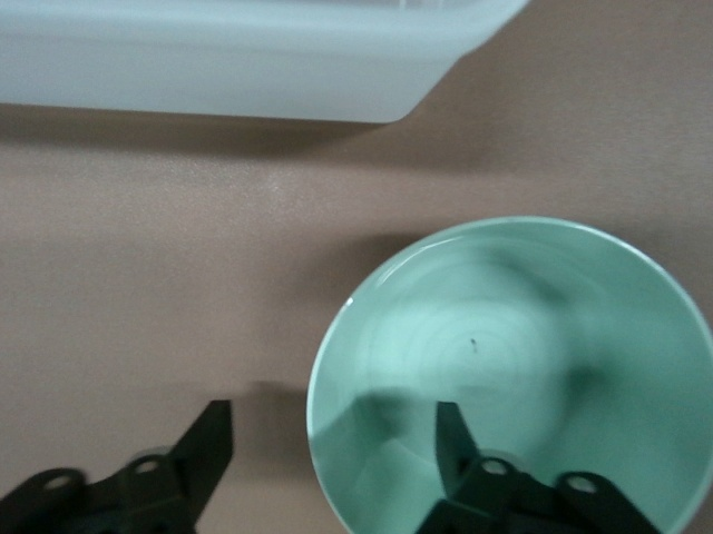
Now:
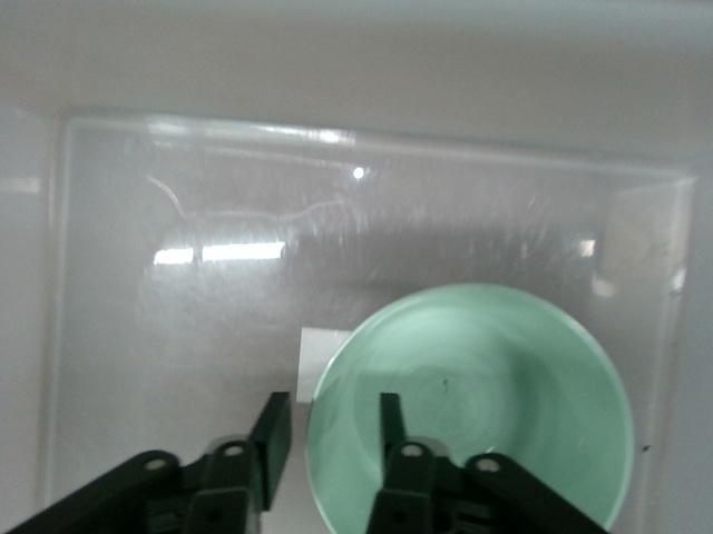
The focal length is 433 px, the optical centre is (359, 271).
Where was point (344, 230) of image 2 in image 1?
out of view
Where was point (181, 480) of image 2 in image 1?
on the gripper
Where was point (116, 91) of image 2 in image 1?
out of view
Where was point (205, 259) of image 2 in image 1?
out of view
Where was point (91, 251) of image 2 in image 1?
out of view
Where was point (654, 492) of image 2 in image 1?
out of view
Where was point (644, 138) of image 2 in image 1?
out of view
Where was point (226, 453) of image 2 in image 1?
on the gripper
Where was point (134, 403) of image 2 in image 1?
out of view
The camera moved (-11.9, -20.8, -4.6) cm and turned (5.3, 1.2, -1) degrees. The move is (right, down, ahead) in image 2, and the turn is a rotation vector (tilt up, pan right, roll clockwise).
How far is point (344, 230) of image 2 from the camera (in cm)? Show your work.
Match in image 1: out of view, so can't triangulate
Depth by eye ~ 20.5 cm
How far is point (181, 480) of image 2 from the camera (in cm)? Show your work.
Match in image 1: it moves with the camera, so can't triangulate
Depth by eye ~ 11.1 cm
